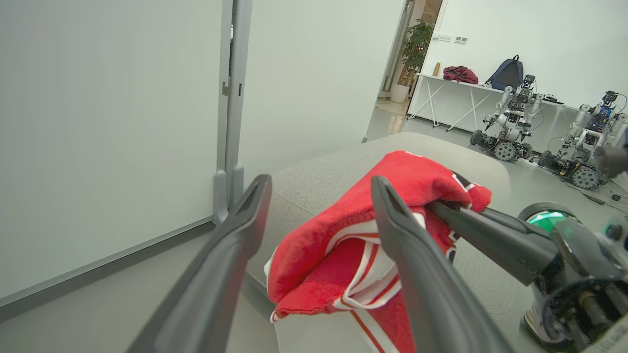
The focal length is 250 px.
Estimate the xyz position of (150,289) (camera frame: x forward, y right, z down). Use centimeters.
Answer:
(61.8, -41.1, 28.5)

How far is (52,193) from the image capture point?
45.4 centimetres

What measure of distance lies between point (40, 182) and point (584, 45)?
4510 mm

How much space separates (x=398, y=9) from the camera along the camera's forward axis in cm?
121.9

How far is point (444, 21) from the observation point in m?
3.62

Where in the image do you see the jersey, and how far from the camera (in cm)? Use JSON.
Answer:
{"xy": [354, 234], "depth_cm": 13.7}

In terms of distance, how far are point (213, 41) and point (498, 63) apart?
13.211 ft

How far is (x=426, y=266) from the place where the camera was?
0.211 ft

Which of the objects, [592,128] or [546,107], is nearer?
[592,128]

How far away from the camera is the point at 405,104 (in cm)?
460.1

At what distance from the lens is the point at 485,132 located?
3111 mm

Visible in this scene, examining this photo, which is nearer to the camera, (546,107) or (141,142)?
(141,142)

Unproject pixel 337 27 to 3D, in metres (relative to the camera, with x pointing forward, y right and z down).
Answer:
(0.918, 0.091, -0.566)

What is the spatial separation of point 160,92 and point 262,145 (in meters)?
0.37

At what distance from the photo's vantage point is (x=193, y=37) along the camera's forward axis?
0.55 meters

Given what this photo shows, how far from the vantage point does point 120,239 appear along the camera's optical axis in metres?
0.60

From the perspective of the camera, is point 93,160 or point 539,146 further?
point 539,146

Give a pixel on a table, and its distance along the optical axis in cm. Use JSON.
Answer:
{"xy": [482, 90], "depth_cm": 343.6}

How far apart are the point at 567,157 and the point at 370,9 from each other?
2805 millimetres
